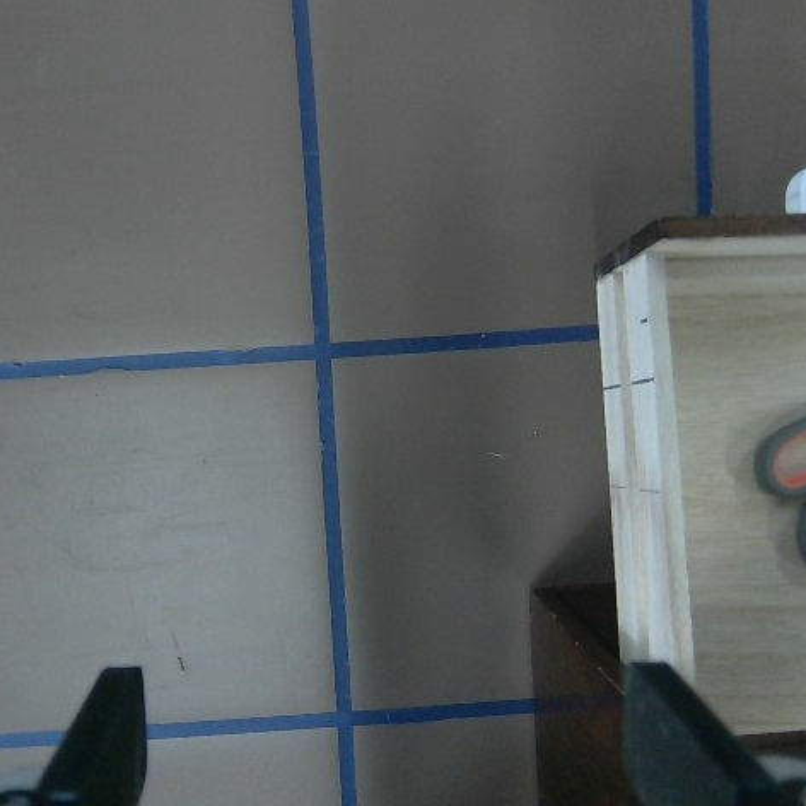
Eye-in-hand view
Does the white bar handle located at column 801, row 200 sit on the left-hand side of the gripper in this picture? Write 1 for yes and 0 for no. 0
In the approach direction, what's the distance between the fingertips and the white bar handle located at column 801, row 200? 21 cm.
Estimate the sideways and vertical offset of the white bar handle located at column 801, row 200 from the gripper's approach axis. Right by 21 cm / up by 13 cm.
